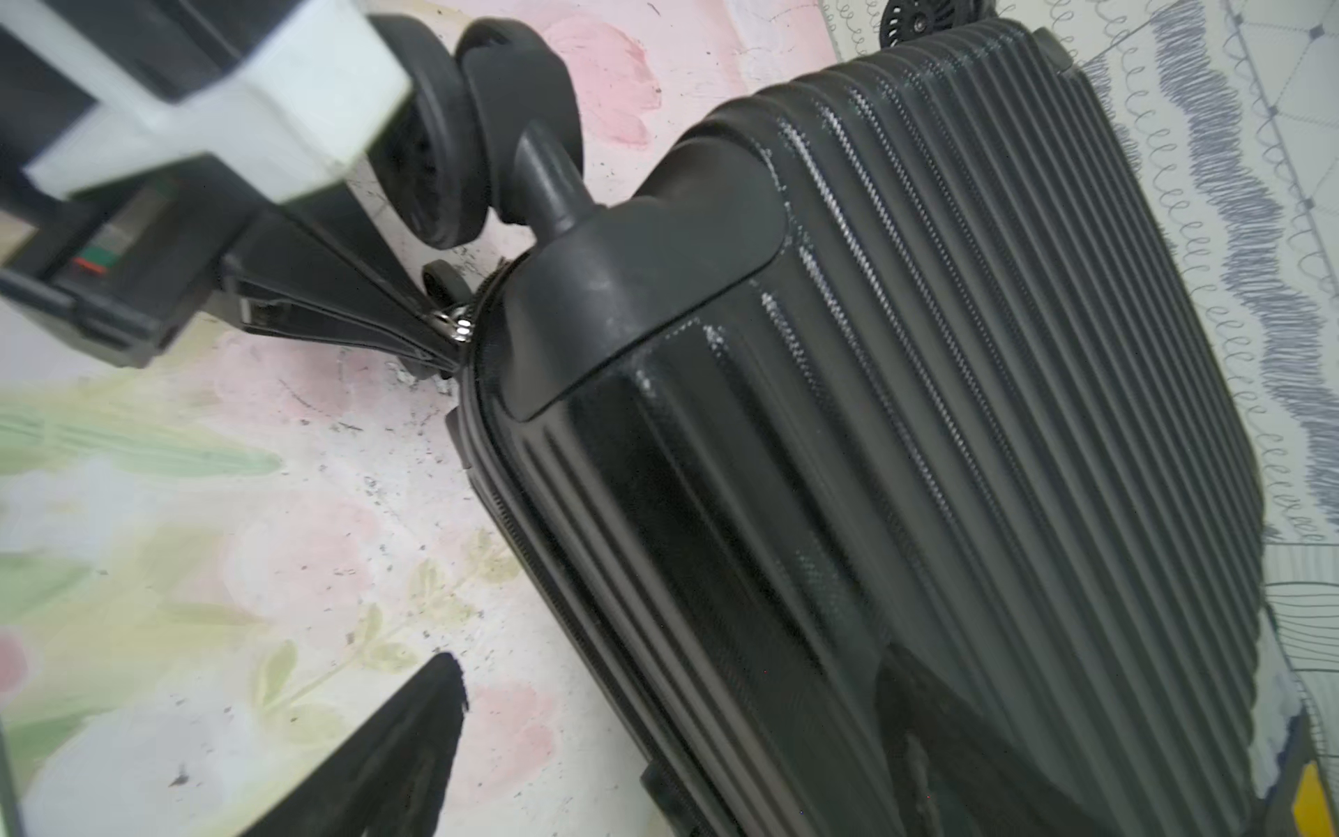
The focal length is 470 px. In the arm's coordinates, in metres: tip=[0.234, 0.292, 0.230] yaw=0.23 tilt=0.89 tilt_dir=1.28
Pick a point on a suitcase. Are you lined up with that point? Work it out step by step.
Suitcase: pixel (853, 446)
Spot straight below the gripper: (468, 593)
Offset right in the picture ≈ 0.044 m
Offset up in the picture ≈ 0.047 m
Picture right, in the arm's axes = (cos(yaw), sin(yaw)) = (cos(0.23), sin(0.23)) = (0.974, 0.228)
Picture up, in the arm's axes = (-sin(yaw), cos(yaw)) = (-0.228, 0.974)
Move = offset right * picture right + offset up * picture up = 0.044 * (0.974, 0.228) + 0.047 * (-0.228, 0.974) = (0.032, 0.056) m
Goal = tip + move = (0.234, 0.292) + (0.032, 0.056) = (0.266, 0.348) m
Distance to move = sqrt(0.032^2 + 0.056^2) = 0.064 m
Lined up (within 0.02 m)? 0.064 >= 0.02, so no
